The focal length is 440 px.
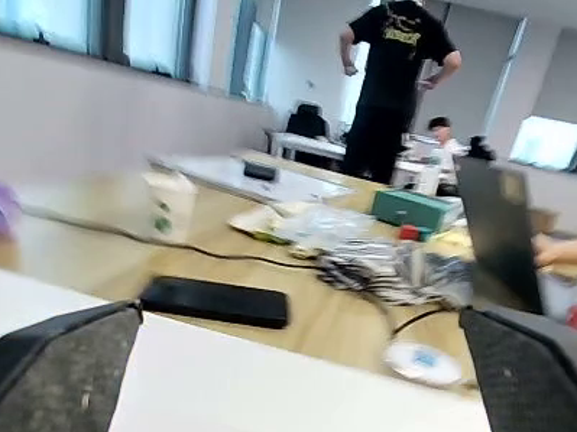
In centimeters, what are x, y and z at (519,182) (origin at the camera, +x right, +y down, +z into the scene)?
(30.9, -4.3, 59.6)

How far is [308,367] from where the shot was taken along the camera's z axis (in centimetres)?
37.6

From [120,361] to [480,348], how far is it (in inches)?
2.87

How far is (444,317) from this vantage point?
0.559m

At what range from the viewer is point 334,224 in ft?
2.838

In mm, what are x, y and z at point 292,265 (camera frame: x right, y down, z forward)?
(7, 73, 636)

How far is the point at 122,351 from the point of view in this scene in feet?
0.282

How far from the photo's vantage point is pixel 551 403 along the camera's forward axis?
0.062 m

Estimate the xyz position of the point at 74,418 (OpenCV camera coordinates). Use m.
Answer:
(-0.035, 0.033, 0.068)

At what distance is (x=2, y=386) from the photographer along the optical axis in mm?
55

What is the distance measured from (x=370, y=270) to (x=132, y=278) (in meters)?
0.326

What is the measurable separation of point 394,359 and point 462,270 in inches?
14.89

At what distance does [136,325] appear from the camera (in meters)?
0.092

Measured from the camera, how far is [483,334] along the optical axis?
85 mm

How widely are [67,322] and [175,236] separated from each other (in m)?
0.602

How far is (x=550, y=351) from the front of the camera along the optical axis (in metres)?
0.065
